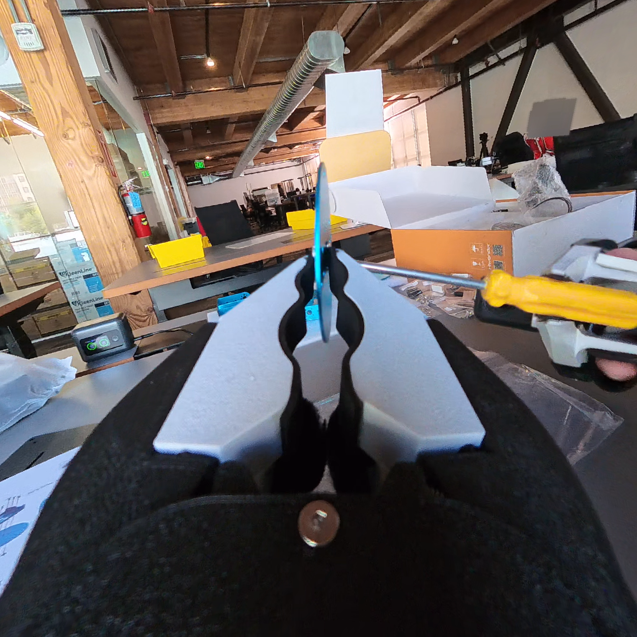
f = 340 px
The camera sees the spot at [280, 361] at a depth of 8.3 centimetres.
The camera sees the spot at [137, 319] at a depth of 254.0 centimetres.
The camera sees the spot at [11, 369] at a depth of 43.5 centimetres.
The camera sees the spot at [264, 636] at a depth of 4.4 centimetres.
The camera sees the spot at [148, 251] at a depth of 285.4 centimetres.
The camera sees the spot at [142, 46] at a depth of 467.9 centimetres.
